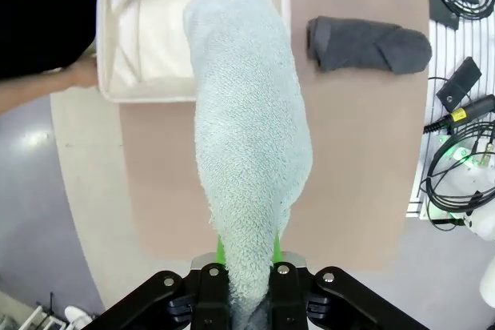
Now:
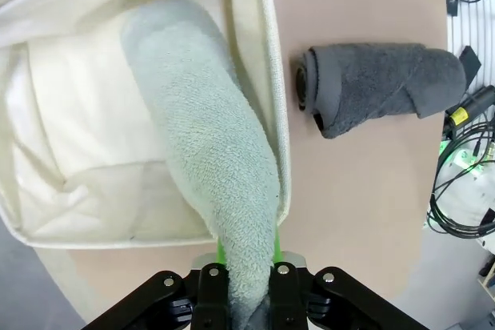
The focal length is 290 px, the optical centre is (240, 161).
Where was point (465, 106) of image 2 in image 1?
[465, 108]
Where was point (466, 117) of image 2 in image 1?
[465, 116]
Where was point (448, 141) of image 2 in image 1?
[448, 136]
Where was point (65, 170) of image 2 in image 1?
[145, 76]
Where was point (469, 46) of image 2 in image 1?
[470, 57]
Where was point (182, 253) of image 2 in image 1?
hidden
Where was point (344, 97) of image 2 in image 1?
[331, 41]
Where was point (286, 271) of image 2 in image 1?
on the gripper
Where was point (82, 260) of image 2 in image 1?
[131, 155]
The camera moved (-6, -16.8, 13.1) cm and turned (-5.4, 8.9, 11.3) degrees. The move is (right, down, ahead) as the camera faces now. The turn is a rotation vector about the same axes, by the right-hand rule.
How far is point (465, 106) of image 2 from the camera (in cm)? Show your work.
In image 1: (465, 108)
Lens distortion: too large to triangulate
Depth ≈ 47.7 cm
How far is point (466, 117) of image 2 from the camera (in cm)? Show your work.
In image 1: (465, 116)
Lens distortion: too large to triangulate
Depth ≈ 47.7 cm
